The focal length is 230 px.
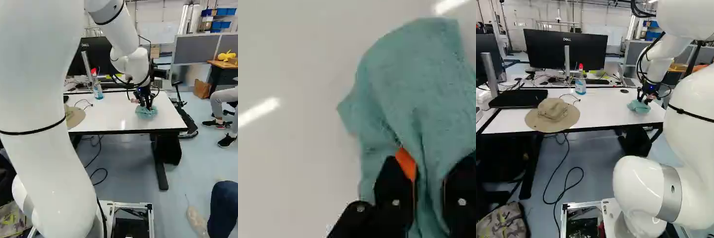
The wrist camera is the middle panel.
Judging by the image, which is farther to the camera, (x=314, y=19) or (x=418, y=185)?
(x=314, y=19)

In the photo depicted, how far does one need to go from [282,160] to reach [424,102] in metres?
0.216

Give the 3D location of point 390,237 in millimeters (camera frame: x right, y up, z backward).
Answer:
(16, -56, -109)

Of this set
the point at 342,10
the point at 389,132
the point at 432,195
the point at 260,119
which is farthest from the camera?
the point at 260,119

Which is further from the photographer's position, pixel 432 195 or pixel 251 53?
pixel 251 53

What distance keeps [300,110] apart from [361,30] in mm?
115

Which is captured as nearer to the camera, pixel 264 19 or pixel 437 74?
pixel 437 74

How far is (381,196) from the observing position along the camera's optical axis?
12.2 centimetres

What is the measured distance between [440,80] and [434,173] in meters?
0.055

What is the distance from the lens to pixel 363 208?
0.430ft

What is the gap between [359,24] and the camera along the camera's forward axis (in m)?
0.271

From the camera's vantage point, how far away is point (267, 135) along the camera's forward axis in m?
0.308

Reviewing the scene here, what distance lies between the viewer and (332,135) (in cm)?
28.1

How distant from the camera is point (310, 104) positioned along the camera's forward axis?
0.290 meters

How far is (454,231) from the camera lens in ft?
0.343

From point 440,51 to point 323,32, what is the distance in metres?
0.183

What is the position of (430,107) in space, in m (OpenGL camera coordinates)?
(0.041, 0.006, -0.127)

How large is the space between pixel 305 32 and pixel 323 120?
0.347ft

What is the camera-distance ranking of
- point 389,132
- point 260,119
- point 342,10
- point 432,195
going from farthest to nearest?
point 260,119 → point 342,10 → point 389,132 → point 432,195

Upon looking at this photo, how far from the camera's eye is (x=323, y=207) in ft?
0.930

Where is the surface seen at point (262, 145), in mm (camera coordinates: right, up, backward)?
(-104, -30, -309)

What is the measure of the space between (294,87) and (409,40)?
0.605 feet

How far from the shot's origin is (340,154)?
0.909 ft
